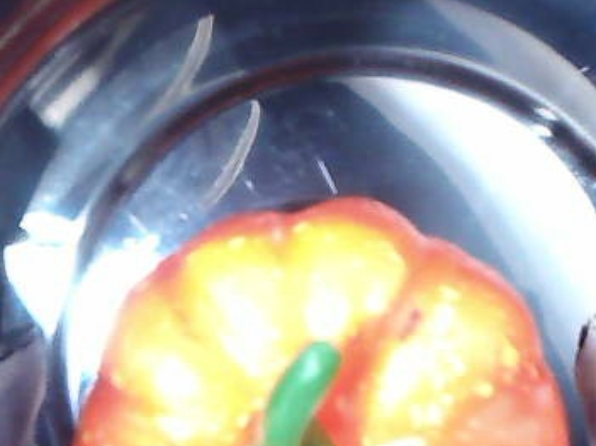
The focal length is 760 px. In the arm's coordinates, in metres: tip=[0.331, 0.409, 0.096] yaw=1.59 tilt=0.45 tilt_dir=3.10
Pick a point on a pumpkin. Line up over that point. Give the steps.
Pumpkin: at (333, 421)
Spot straight below the gripper: (311, 345)
Gap right in the picture ≈ 0.002 m
Gap up in the picture ≈ -0.006 m
Picture right, in the arm's axes = (cos(yaw), sin(yaw)) = (cos(1.59), sin(1.59)) = (-0.019, 1.000)
Picture up, in the arm's axes = (-sin(yaw), cos(yaw)) = (-1.000, -0.019)
Move = gap right × picture right + gap up × picture up = 0.002 × (-0.019, 1.000) + (-0.006) × (-1.000, -0.019) = (0.006, 0.002) m
Goal = tip + move = (0.331, 0.409) + (0.006, 0.002) = (0.337, 0.411) m
Distance to move = √(0.006² + 0.002²) = 0.006 m
Already lined up (within 0.02 m)? 0.006 < 0.02, so yes
